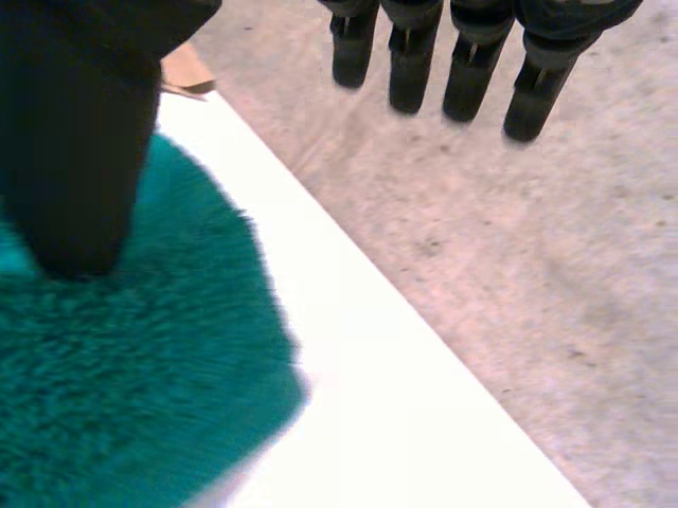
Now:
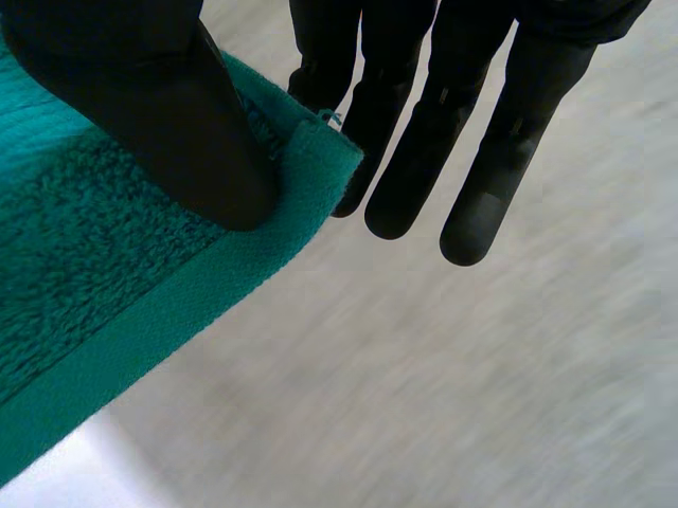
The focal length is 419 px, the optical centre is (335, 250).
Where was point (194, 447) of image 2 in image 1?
[583, 358]
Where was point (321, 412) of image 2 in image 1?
out of view
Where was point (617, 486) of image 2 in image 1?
out of view
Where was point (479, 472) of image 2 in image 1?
out of view
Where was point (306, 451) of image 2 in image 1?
out of view
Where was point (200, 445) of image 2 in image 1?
[592, 356]
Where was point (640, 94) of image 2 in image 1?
out of view
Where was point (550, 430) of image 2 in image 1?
out of view
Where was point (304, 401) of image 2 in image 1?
out of view
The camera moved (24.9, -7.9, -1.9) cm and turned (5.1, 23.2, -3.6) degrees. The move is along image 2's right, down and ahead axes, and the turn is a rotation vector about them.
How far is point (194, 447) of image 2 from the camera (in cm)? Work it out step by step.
Same point in image 1: (583, 358)
Lens distortion: small
Corrected for the turn = (583, 358) rotated by (-5.1, -23.2, 3.6) degrees = (386, 391)
Disparity in x = 386 - 194 = 192 px
Pixels from centre = 386 - 335 = 51 px
Depth = (focal length · move right - pixels from centre · move ahead) / disparity = (419 · 24.9 - 51 · (-1.9)) / 192 = (10433.1 - (-96.9)) / 192 = 10530 / 192 = 54.8 cm
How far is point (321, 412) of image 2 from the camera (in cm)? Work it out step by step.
Same point in image 1: out of view, so can't triangulate
Estimated depth ≈ 53.3 cm
